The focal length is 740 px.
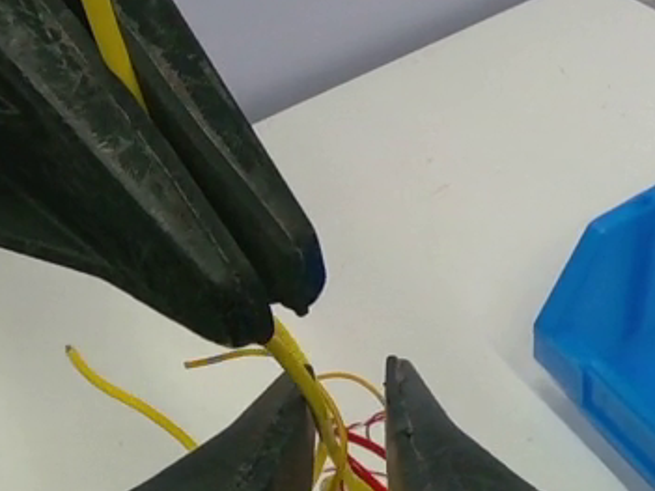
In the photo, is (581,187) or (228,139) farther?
(581,187)

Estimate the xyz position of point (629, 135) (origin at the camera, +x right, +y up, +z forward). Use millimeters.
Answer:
(241, 88, 577)

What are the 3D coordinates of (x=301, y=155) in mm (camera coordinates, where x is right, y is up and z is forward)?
(-21, 76, 635)

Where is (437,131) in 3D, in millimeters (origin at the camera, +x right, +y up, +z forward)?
(93, 96, 624)

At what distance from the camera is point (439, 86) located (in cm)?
66.8

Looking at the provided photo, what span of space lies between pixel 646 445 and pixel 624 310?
0.086 m

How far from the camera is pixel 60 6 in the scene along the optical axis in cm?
9.1

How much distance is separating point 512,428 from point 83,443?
0.883 feet

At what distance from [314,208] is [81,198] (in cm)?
48.4

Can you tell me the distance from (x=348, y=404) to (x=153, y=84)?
1.250 feet

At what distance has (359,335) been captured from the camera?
49.0cm

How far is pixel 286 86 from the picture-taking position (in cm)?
70.5

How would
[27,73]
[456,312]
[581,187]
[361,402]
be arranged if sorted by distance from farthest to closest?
1. [581,187]
2. [456,312]
3. [361,402]
4. [27,73]

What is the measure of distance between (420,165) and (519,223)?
104 mm

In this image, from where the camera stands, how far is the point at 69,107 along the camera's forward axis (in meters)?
0.089

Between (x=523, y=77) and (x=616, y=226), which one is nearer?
(x=616, y=226)

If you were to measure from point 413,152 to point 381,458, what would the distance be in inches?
11.02

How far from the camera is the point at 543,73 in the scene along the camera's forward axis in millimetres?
653

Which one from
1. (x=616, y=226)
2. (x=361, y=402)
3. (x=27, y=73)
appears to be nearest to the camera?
(x=27, y=73)

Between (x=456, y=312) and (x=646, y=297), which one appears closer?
(x=646, y=297)

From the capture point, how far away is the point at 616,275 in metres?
0.385

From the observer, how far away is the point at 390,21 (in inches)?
28.07

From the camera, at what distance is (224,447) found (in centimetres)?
9.8
